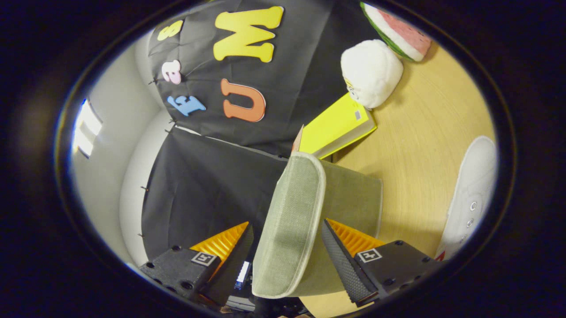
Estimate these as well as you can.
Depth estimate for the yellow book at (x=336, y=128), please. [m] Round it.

0.36 m or so.

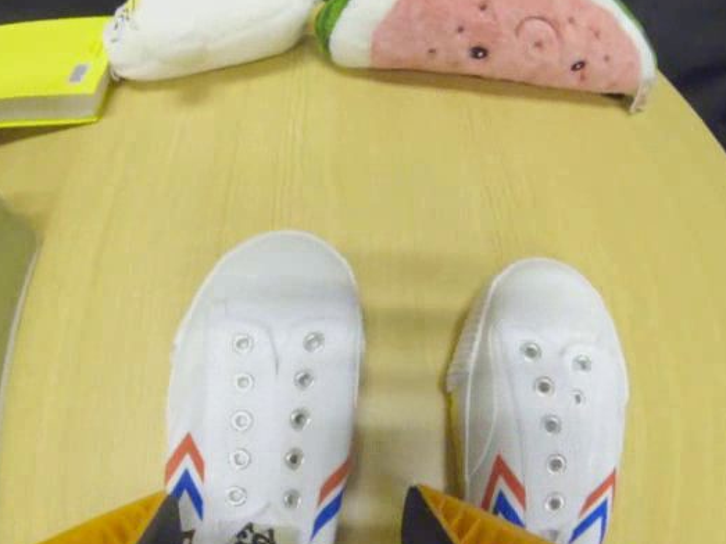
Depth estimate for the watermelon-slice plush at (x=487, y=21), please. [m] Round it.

0.28 m or so.

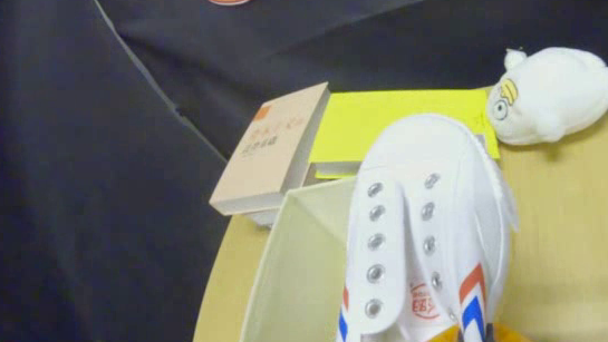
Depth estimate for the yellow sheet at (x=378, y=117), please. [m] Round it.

0.53 m or so.

